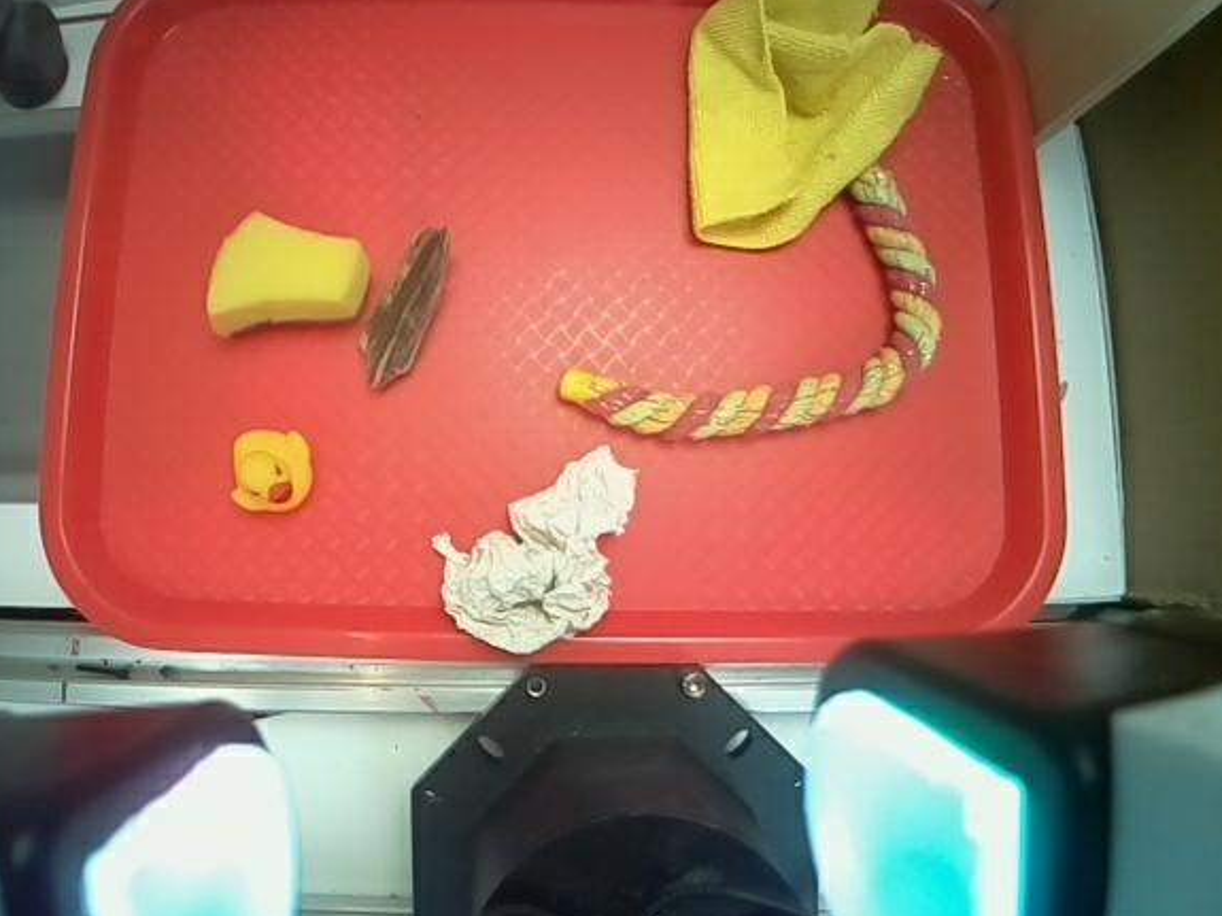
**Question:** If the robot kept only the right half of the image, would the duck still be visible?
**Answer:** no

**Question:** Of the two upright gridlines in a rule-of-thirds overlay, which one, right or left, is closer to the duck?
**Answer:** left

